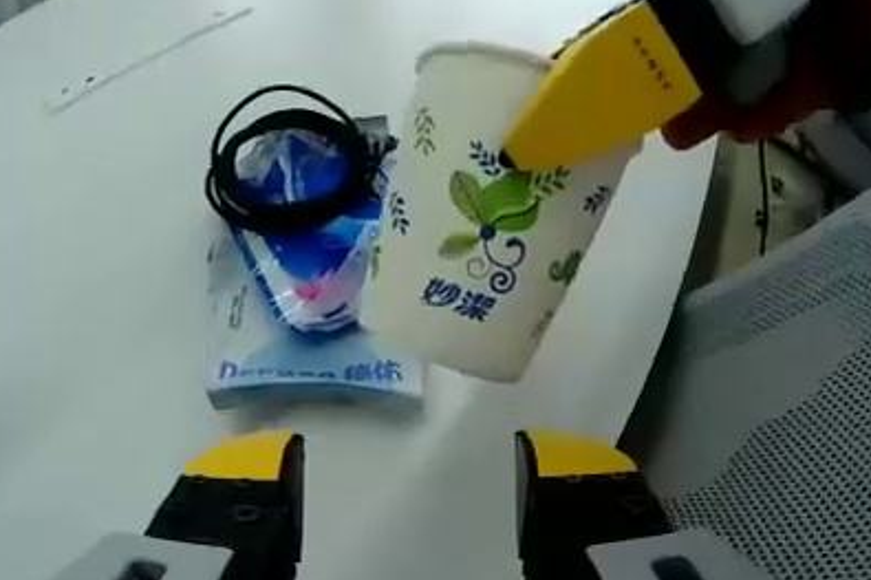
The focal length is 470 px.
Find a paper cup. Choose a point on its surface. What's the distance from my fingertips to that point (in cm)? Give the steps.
Where the fingertips would meet: pixel (402, 410), depth ~ 12.4 cm
Paper cup: pixel (481, 245), depth ~ 10.9 cm
Forward = object depth - fingertip depth = 10.9 - 12.4 = -1.5 cm
Right of the fingertips ~ 1.9 cm
Down from the fingertips ~ -4.7 cm
Total distance = sqrt(forward**2 + right**2 + down**2) = sqrt((-1.5)**2 + 1.9**2 + (-4.7)**2) = 5.3 cm
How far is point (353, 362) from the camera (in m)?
0.220
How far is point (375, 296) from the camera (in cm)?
12.3
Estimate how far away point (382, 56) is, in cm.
45.5
